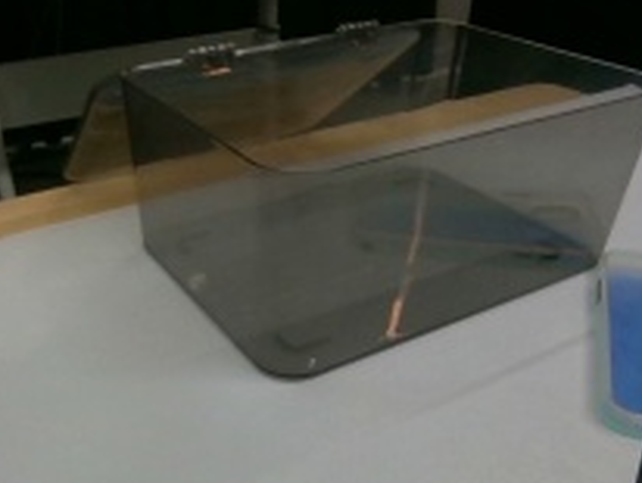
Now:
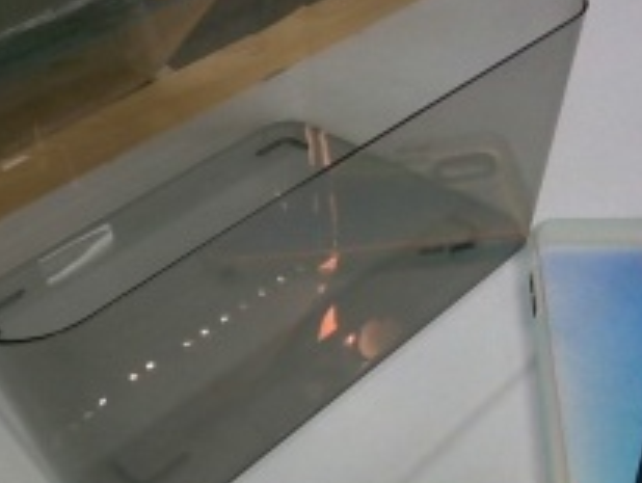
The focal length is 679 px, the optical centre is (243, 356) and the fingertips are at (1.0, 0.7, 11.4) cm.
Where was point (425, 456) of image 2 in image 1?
[503, 370]
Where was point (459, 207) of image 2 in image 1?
[548, 236]
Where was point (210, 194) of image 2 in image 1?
[353, 203]
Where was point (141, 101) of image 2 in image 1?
[298, 143]
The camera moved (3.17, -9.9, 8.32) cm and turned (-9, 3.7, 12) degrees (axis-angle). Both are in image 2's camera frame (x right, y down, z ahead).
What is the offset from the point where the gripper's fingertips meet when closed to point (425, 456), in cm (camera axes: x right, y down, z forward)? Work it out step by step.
Match in image 1: (503, 370)
Lens distortion: small
Without the rotation = (503, 370) rotated by (9, -3.7, -12) degrees = (444, 215)
Parallax in y = 215 - 456 = -241 px
Pixels from centre = 215 - 356 = -141 px
Depth = (focal length * move down - pixels from centre * move ahead) / parallax = (679 * (-9.9) - (-141) * 8.32) / (-241) = (-6722.1 - (-1173.12)) / (-241) = -5548.98 / (-241) = 23.0 cm
Right of the camera = (x - centre x) * depth / focal length = (425 - 243) * 23.0 / 679 = 6.2 cm
Down from the camera = (y - centre y) * depth / focal length = (456 - 356) * 23.0 / 679 = 3.4 cm
Offset = (right, down, depth) - fingertips = (6.2, 3.4, 23.0) - (1.0, 0.7, 11.4) = (5.2, 2.7, 11.6) cm
Between the fingers? no
